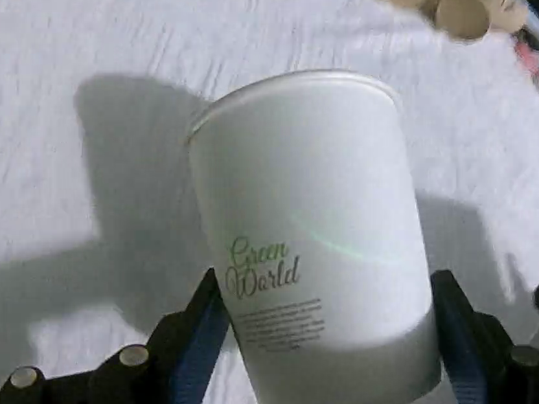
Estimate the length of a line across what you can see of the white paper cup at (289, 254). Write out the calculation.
True size ~ 5.3 cm
Edge pixels: (215, 271), (419, 225)
Size in pixels = sqrt((419 - 215)**2 + (271 - 225)**2) = 209 px
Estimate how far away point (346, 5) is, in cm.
29.9
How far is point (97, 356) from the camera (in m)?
0.116
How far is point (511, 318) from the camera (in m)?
0.247
